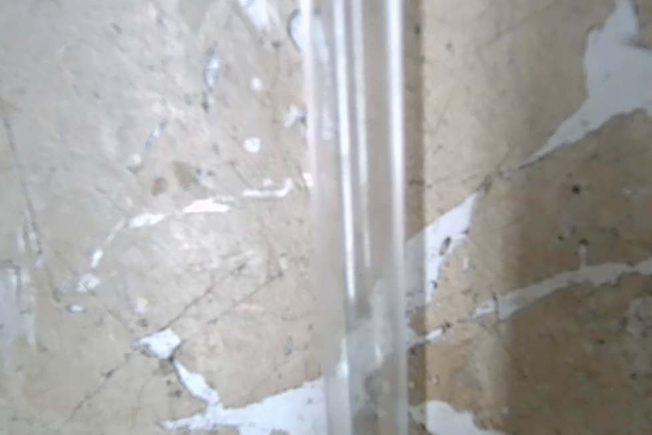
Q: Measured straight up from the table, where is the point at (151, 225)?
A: about 0.0cm
